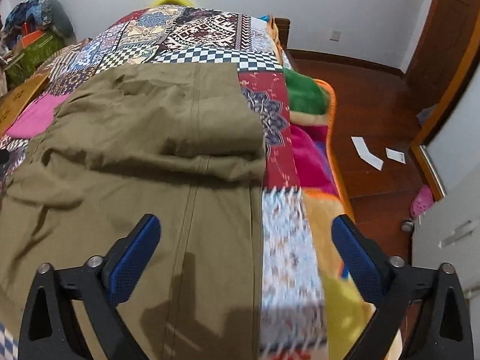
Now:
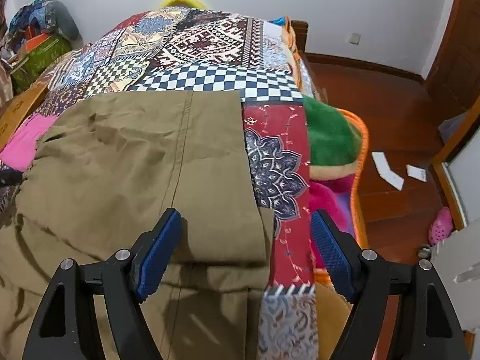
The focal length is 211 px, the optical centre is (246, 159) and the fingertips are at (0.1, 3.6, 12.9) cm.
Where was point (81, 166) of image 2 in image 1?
[113, 109]
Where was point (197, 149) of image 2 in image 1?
[209, 93]
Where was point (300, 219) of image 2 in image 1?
[285, 146]
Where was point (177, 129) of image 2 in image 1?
[193, 82]
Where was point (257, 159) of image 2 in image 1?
[250, 105]
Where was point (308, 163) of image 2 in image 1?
[287, 108]
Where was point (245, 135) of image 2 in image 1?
[241, 90]
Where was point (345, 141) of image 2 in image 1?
[316, 97]
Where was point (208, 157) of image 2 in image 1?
[218, 96]
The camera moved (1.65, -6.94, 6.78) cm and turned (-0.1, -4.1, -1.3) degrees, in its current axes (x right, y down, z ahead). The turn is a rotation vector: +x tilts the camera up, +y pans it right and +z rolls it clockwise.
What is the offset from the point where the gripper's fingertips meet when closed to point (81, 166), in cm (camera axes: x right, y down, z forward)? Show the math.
Same point in image 1: (113, 109)
Lens distortion: too large to triangulate
Depth by eye ≈ 16.1 cm
Right of the camera ≈ -16.2 cm
Down from the camera ≈ 0.7 cm
Offset = (right, down, depth) - fingertips = (-16.2, 0.7, 16.1) - (0.1, 3.6, 12.9) = (-16.3, -2.9, 3.2) cm
Between the fingers? no
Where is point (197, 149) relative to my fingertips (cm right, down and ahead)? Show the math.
Same point in image 1: (209, 93)
Lens distortion: too large to triangulate
Depth by eye ≈ 18.5 cm
Right of the camera = (x - centre x) · depth / focal length = (197 - 246) · 18.5 / 211 = -4.3 cm
Down from the camera = (y - centre y) · depth / focal length = (149 - 159) · 18.5 / 211 = -0.9 cm
Offset = (right, down, depth) - fingertips = (-4.3, -0.9, 18.5) - (0.1, 3.6, 12.9) = (-4.4, -4.5, 5.6) cm
Between the fingers? no
